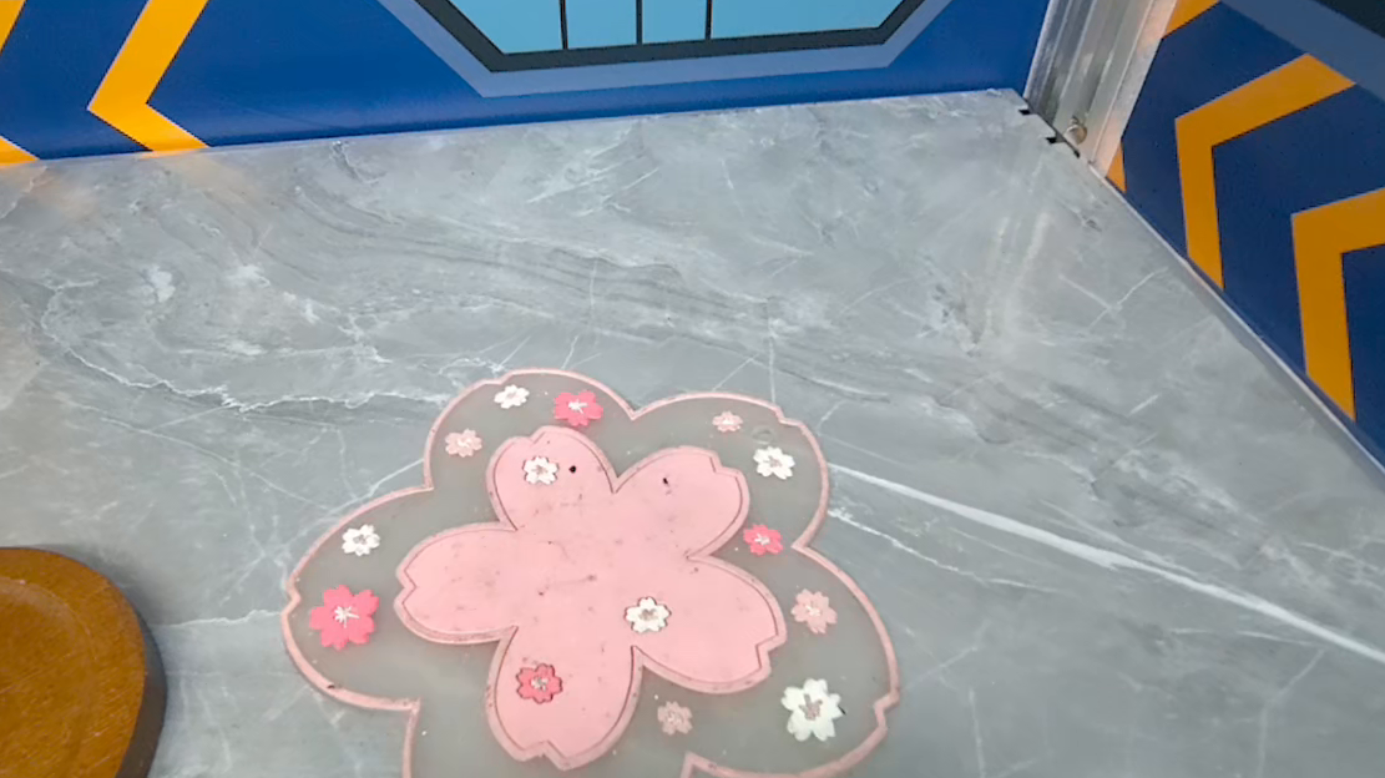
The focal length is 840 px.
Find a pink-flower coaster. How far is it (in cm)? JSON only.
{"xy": [596, 610], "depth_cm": 21.9}
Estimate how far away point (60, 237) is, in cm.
34.0
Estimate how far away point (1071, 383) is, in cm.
27.5
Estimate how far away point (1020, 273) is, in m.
0.32
